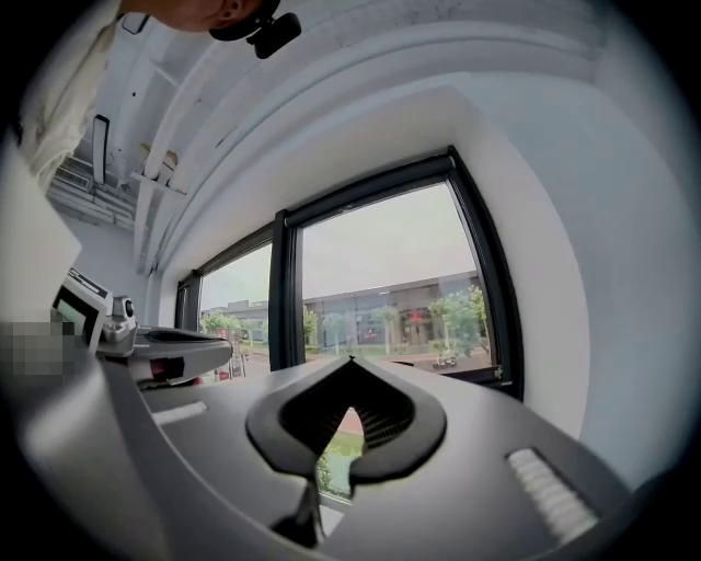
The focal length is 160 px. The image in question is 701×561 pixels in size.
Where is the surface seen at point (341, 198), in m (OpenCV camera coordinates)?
(-0.049, -0.328, 0.685)

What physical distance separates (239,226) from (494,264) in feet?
4.104

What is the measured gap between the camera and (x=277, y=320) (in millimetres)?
666

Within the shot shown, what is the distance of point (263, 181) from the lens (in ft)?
2.042

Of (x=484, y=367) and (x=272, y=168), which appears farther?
(x=272, y=168)

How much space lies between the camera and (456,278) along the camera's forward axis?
1.620ft

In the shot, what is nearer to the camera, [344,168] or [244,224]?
[344,168]

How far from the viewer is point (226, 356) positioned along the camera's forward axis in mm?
117

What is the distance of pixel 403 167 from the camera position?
590 millimetres

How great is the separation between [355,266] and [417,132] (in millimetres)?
557

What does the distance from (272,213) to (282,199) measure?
5.15 inches

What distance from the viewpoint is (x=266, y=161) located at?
0.533 metres

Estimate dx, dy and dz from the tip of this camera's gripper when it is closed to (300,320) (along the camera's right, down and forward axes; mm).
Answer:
(-227, 158, 609)

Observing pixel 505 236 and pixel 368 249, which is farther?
pixel 368 249

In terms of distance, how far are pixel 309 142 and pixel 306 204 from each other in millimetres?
339

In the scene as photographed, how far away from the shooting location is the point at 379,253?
2.058 feet

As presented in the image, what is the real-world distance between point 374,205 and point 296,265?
450 millimetres

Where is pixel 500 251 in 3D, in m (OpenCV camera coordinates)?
(0.417, -0.063, 0.375)

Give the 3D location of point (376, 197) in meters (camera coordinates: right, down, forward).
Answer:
(0.099, -0.315, 0.646)

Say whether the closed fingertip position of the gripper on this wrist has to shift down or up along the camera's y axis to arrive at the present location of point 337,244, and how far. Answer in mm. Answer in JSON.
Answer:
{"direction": "up", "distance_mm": 181}

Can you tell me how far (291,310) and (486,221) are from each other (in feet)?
2.633

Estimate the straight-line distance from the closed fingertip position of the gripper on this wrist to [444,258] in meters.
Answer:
0.535

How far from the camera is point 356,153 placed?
54.7cm

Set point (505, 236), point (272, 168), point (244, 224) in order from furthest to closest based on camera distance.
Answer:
point (244, 224)
point (272, 168)
point (505, 236)

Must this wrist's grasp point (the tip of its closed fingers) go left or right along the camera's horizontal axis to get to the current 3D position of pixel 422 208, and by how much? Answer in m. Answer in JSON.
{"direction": "right", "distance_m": 0.274}

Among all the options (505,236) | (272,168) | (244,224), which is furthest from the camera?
(244,224)

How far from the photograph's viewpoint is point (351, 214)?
2.348ft
